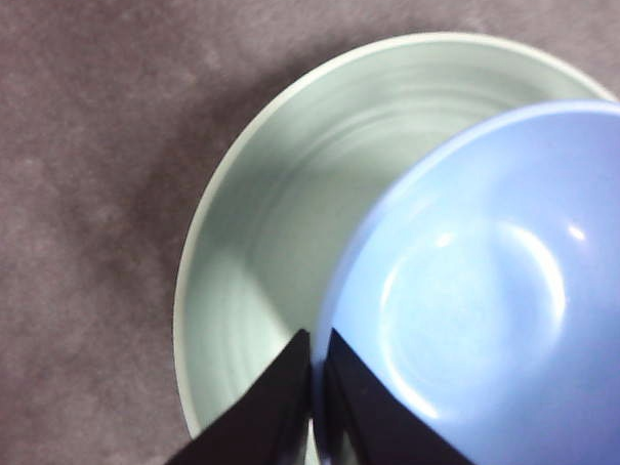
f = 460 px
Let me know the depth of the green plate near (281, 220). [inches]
The depth is 6.9 inches.
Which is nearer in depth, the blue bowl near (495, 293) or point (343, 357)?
It looks like point (343, 357) is nearer.
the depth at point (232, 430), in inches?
Its depth is about 3.0 inches.
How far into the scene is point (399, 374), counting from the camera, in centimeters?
Somewhere near 16.2 centimeters.
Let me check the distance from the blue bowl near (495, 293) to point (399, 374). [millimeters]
~45 millimeters
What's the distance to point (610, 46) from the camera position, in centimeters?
20.6 centimeters.
